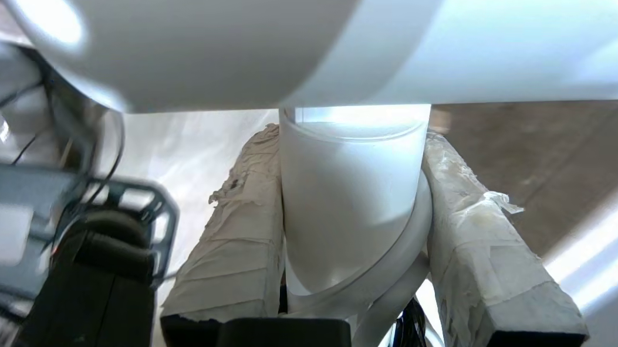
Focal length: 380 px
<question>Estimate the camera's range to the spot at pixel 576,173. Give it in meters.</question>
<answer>0.331 m or so.</answer>
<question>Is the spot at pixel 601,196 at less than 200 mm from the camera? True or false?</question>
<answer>false</answer>
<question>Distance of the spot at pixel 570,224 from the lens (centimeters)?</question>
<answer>Close to 33.8 cm.</answer>
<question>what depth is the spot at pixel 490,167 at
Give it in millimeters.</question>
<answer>412 mm or so.</answer>
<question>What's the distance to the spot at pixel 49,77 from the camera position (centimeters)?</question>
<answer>I'd say 53.1 cm.</answer>
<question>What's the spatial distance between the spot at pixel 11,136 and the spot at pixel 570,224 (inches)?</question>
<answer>That's roughly 26.9 in.</answer>
